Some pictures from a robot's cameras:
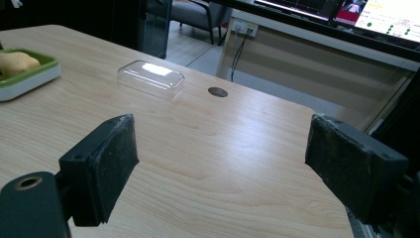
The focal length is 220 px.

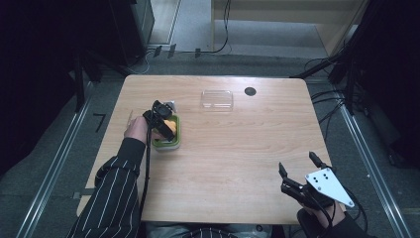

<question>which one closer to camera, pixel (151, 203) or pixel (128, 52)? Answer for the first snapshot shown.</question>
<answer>Going with pixel (151, 203).</answer>
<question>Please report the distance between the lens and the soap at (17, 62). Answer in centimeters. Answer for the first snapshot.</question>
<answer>Maybe 36.3 cm.</answer>
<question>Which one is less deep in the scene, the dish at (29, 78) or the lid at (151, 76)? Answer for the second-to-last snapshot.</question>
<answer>the dish</answer>
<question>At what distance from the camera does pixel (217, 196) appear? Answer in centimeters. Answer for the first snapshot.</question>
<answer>Somewhere near 27.0 cm.</answer>
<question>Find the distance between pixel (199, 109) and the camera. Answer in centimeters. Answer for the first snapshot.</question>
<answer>It's roughly 43.3 cm from the lens.</answer>
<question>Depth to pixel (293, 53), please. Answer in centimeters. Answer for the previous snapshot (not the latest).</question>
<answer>It's roughly 129.8 cm from the lens.</answer>
